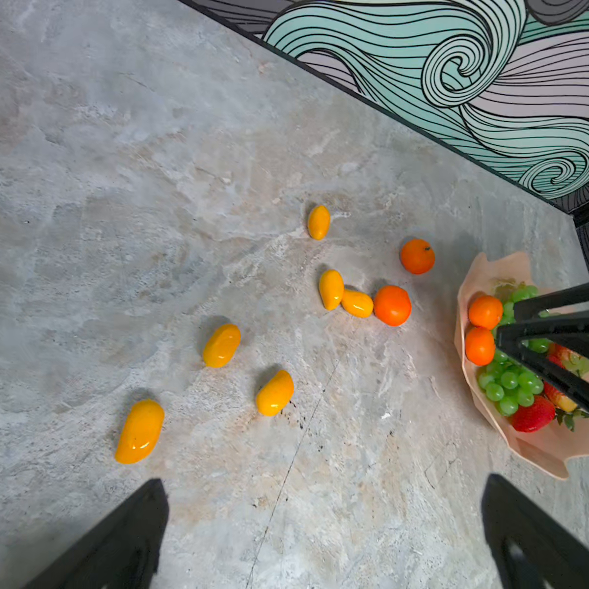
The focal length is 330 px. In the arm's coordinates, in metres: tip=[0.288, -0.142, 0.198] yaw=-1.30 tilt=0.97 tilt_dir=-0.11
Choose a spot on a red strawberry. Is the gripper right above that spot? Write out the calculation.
Red strawberry: pixel (534, 415)
Spot straight below the gripper: (207, 466)
Error right in the image ≈ 0.339 m
Error up in the image ≈ 0.043 m
Image right, in the arm's axes = (cos(yaw), sin(yaw)) = (cos(-1.30), sin(-1.30)) = (0.267, -0.964)
Image up, in the arm's axes = (-sin(yaw), cos(yaw)) = (0.964, 0.267)
Move = error right × image right + error up × image up = 0.339 × (0.267, -0.964) + 0.043 × (0.964, 0.267) = (0.132, -0.315) m
Target = tip + move = (0.288, -0.142) + (0.132, -0.315) = (0.420, -0.457) m
Distance to move = √(0.132² + (-0.315)²) = 0.342 m
Lined up (within 0.02 m)? 0.342 ≥ 0.02, so no
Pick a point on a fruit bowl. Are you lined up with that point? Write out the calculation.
Fruit bowl: pixel (554, 444)
Spot straight below the gripper: (207, 466)
Error right in the image ≈ 0.375 m
Error up in the image ≈ 0.015 m
Image right, in the arm's axes = (cos(yaw), sin(yaw)) = (cos(-1.30), sin(-1.30)) = (0.267, -0.964)
Image up, in the arm's axes = (-sin(yaw), cos(yaw)) = (0.964, 0.267)
Move = error right × image right + error up × image up = 0.375 × (0.267, -0.964) + 0.015 × (0.964, 0.267) = (0.115, -0.357) m
Target = tip + move = (0.288, -0.142) + (0.115, -0.357) = (0.403, -0.499) m
Distance to move = √(0.115² + (-0.357)²) = 0.375 m
Lined up (within 0.02 m)? 0.375 ≥ 0.02, so no
